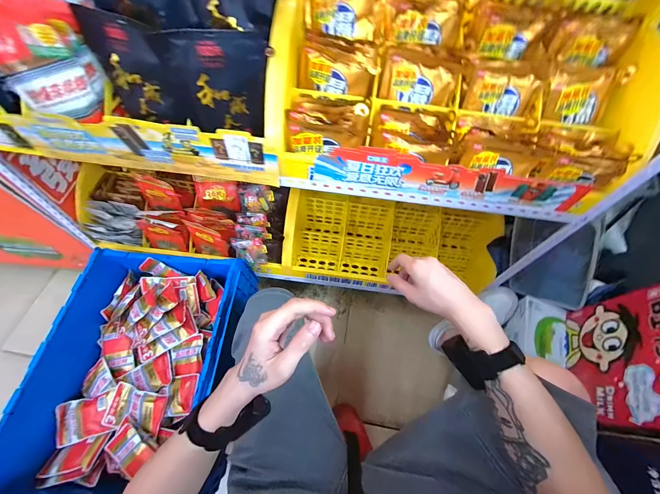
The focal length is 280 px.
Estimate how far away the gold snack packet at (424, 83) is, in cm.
52.2
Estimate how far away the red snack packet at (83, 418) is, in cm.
67.6
